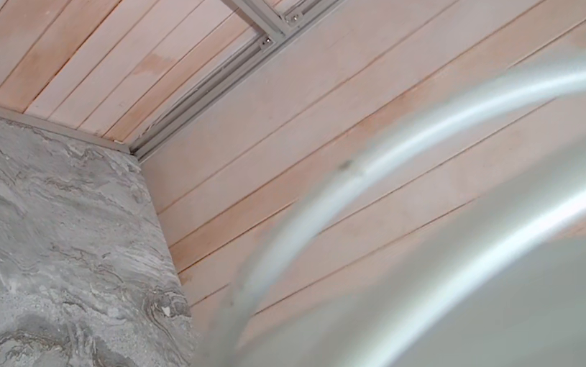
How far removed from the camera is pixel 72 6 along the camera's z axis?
65.0 cm

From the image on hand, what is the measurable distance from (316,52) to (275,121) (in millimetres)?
133

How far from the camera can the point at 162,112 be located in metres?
0.965

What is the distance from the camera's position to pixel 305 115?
89.3 centimetres

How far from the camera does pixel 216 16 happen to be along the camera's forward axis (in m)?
0.824

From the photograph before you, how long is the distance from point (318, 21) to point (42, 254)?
0.598 m

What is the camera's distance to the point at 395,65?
2.782ft

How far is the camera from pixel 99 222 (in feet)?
2.490

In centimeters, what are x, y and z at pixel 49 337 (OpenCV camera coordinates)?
(-31.1, 18.5, 56.6)

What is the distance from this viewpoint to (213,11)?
0.813 meters

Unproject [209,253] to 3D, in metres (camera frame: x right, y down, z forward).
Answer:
(-0.169, 0.130, 0.936)

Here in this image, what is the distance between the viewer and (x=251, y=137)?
0.925 metres

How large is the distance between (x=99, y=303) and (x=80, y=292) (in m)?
0.035

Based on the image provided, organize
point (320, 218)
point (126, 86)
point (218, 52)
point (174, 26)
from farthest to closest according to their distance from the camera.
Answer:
point (218, 52)
point (126, 86)
point (174, 26)
point (320, 218)

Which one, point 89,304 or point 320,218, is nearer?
point 320,218

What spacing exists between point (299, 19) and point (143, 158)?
1.355 ft

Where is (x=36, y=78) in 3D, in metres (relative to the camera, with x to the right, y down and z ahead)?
(-0.411, -0.158, 0.714)

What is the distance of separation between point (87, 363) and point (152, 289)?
0.210m

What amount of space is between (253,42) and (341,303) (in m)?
0.881

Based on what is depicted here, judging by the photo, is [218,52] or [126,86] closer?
[126,86]

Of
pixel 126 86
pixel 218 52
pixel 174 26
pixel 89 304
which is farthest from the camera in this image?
pixel 218 52

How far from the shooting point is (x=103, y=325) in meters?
0.659
